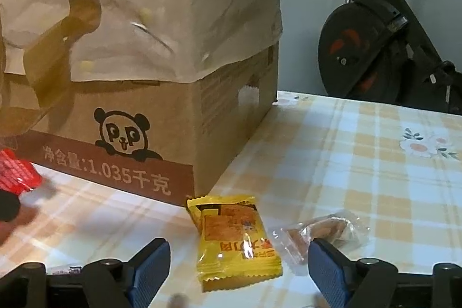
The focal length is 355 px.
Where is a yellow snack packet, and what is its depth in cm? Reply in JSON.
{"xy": [237, 241], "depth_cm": 18.8}
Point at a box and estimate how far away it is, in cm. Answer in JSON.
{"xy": [128, 35], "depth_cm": 18.3}
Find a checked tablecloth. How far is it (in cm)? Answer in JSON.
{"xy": [432, 177], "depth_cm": 25.7}
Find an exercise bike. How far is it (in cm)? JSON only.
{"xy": [407, 22], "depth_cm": 102.0}
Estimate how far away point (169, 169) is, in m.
0.222
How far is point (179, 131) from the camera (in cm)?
20.6
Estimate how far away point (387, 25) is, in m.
1.064
